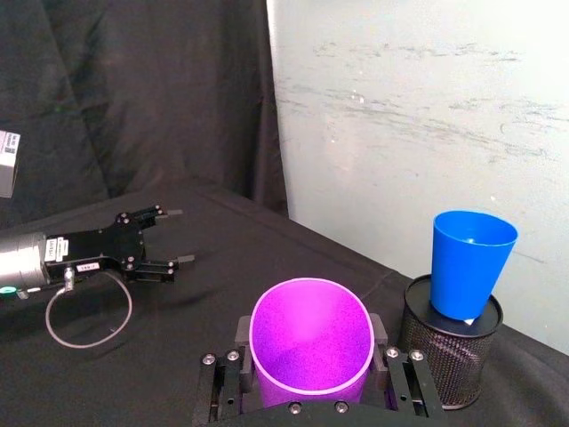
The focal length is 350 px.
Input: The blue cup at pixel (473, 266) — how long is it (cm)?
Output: ~9.3 cm
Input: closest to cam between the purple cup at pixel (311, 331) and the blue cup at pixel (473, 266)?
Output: The purple cup
